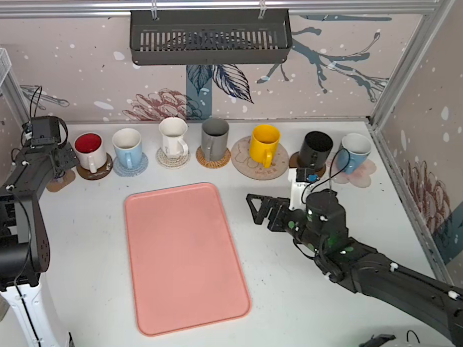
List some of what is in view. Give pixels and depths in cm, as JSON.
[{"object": "white blue handled mug", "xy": [353, 152], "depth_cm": 101.5}, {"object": "grey round felt coaster", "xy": [131, 172], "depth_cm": 109.8}, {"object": "yellow mug", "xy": [264, 145], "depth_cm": 105.8}, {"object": "round bunny print coaster", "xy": [240, 148], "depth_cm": 115.2}, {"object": "white faceted mug", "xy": [172, 130], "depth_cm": 109.2}, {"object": "red interior white mug", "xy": [91, 155], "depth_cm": 104.3}]
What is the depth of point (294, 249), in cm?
76.9
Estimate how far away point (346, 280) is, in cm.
62.6
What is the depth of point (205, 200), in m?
1.039
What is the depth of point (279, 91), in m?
1.197
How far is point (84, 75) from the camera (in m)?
1.132
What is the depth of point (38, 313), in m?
0.582
